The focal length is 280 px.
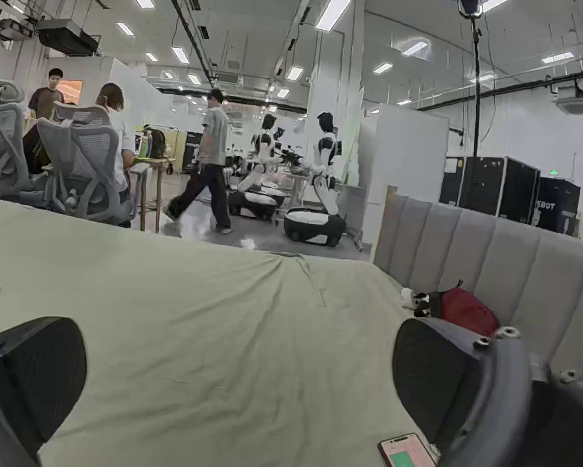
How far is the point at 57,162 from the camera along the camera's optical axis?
1.044 m

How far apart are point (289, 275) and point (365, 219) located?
102.77 inches

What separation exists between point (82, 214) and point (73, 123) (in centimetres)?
54.0

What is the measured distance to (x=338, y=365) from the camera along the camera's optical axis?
58.3 centimetres

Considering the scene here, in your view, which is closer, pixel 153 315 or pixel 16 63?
pixel 153 315

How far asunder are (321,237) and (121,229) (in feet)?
8.574

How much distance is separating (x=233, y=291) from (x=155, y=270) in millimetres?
253

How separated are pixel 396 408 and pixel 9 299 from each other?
2.777 feet

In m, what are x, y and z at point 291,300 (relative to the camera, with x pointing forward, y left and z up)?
(0.843, -0.003, -0.202)

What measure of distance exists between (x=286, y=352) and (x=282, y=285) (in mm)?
351

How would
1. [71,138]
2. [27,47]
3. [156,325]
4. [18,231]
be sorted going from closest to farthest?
1. [156,325]
2. [18,231]
3. [71,138]
4. [27,47]

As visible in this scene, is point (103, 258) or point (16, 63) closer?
point (103, 258)

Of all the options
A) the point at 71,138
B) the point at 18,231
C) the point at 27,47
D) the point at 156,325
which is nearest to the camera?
the point at 156,325

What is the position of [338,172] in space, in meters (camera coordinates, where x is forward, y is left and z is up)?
(3.472, -0.600, 0.749)

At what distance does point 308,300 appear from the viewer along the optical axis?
0.855 meters

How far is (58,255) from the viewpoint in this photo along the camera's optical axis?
2.231ft

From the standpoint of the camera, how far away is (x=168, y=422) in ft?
1.130

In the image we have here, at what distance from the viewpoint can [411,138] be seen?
10.675 ft

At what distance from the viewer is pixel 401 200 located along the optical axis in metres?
1.003

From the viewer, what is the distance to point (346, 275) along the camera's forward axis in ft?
3.637

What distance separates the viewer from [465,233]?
723 millimetres

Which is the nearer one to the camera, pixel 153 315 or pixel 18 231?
pixel 153 315

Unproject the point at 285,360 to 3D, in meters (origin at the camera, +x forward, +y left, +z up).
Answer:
(0.570, 0.004, -0.272)
